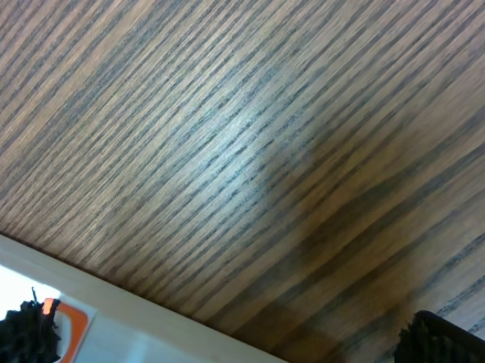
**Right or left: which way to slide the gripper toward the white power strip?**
left

